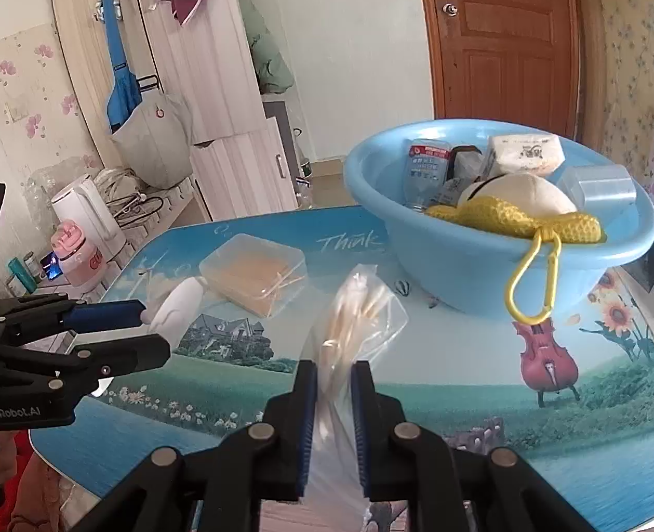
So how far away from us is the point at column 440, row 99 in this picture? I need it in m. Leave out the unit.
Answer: 1.428
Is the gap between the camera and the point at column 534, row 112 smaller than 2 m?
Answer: Yes.
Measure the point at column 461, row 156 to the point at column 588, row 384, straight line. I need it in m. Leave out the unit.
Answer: 0.220
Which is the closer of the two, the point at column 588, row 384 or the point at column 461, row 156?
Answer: point at column 588, row 384
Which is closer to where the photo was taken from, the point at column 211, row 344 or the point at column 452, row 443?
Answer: point at column 452, row 443
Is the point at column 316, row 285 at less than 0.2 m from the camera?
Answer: No.
